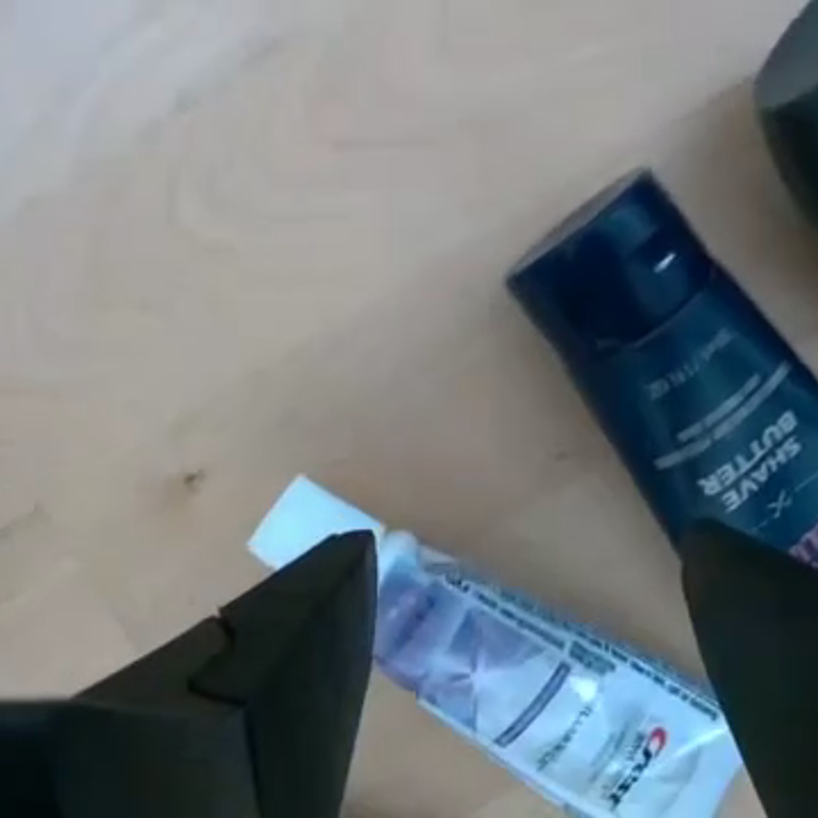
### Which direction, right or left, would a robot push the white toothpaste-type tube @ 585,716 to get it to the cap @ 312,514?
Left.

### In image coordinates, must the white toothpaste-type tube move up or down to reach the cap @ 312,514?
Up.

